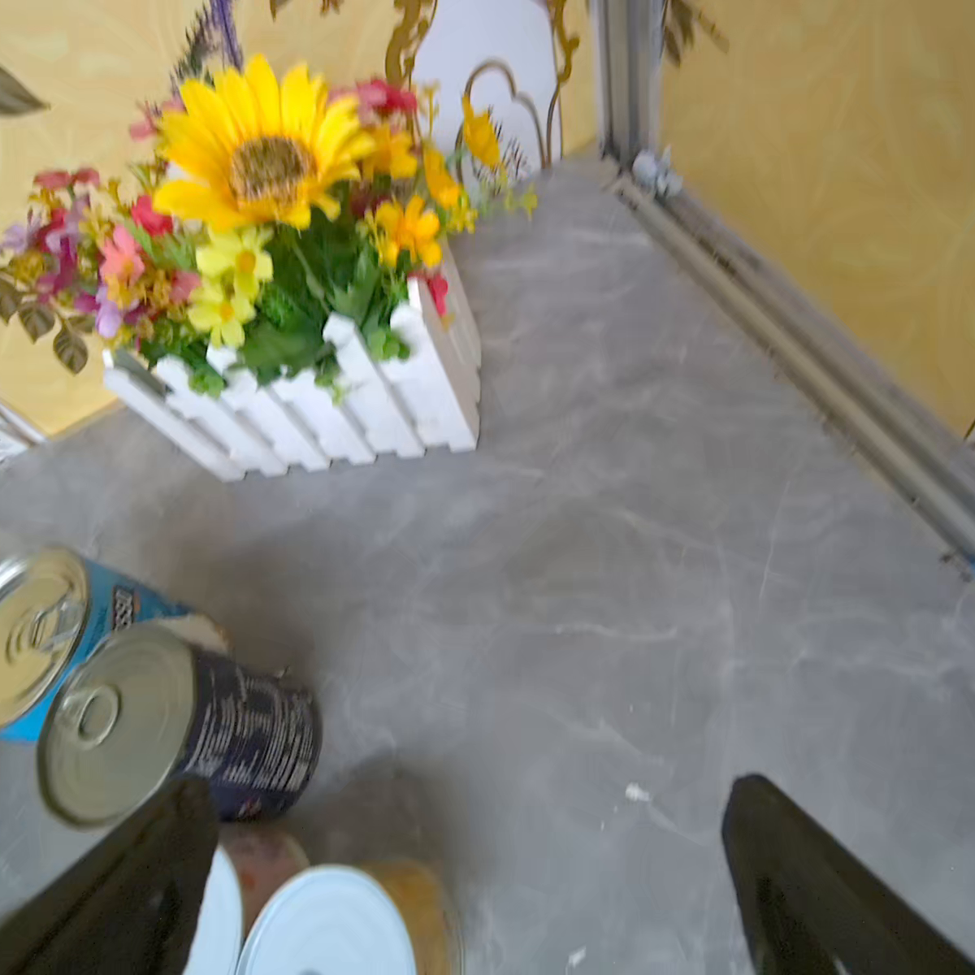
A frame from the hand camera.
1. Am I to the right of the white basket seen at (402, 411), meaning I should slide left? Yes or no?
Yes.
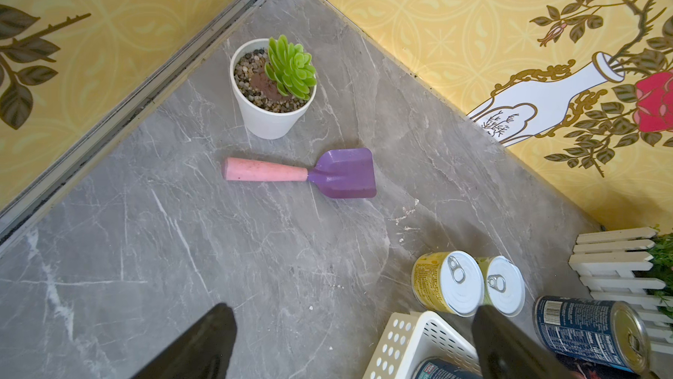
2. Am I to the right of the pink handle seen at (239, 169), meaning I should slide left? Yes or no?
Yes.
